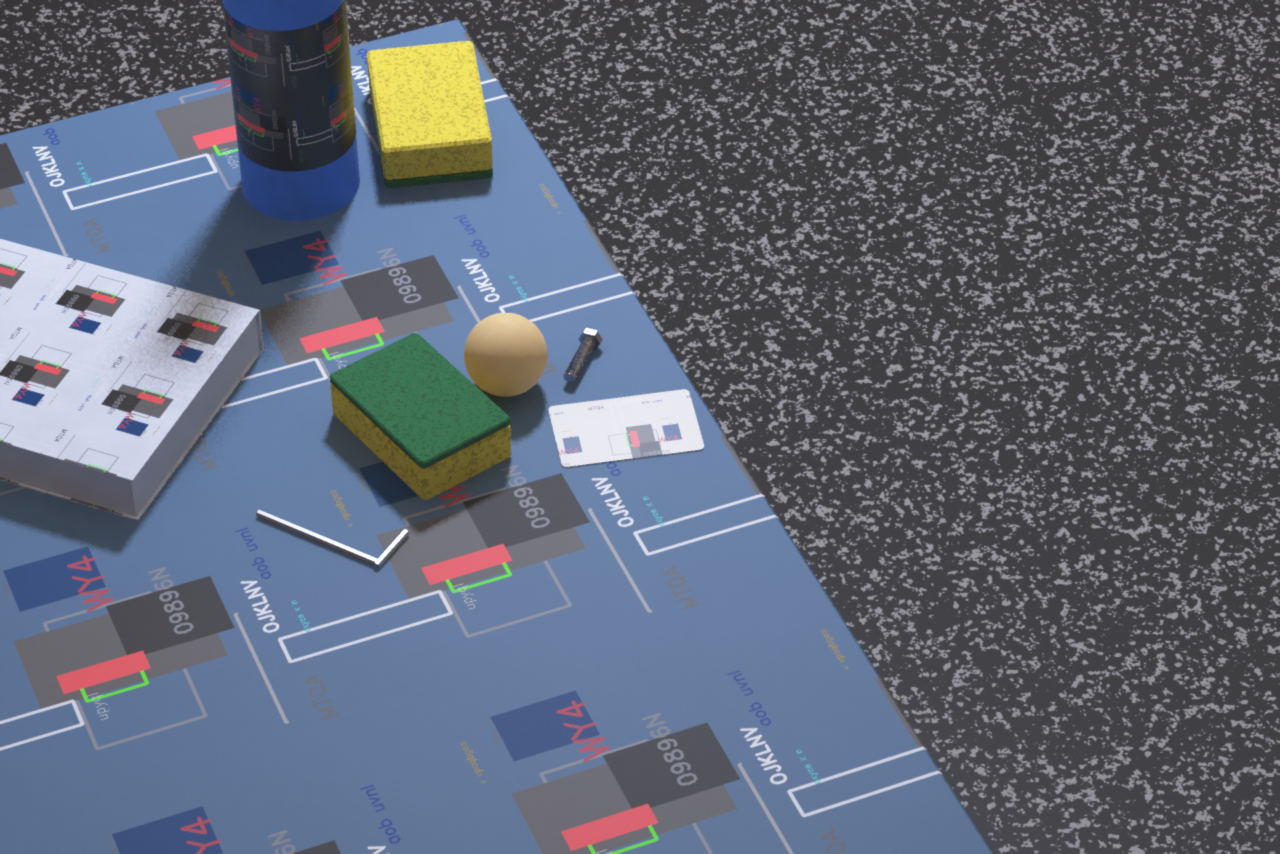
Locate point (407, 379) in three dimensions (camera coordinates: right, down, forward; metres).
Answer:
(-0.138, -0.028, 2.224)

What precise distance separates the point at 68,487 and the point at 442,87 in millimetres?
407

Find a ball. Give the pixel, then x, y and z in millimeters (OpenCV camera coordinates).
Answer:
[505,354], at (-80, -43, 2225)

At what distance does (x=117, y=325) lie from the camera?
2.26 metres

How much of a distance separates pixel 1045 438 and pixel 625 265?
424mm

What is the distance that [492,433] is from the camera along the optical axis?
2.19 m

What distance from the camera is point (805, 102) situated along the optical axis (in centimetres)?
350.8

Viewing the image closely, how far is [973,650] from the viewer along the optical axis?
298.6 centimetres

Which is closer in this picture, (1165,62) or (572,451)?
(572,451)

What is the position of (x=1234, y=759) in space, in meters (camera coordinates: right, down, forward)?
(0.460, 0.257, 2.897)

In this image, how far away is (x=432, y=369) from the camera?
7.317 ft

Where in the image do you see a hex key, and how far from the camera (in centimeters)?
[333, 543], 216.3 centimeters

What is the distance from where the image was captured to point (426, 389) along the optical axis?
2.22 metres

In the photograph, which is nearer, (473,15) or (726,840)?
(726,840)

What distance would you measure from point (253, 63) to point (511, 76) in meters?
1.25

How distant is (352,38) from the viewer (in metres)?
3.59

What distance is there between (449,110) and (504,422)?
299 millimetres

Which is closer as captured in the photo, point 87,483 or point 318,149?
point 87,483

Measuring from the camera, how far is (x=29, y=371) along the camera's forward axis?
2.23 m
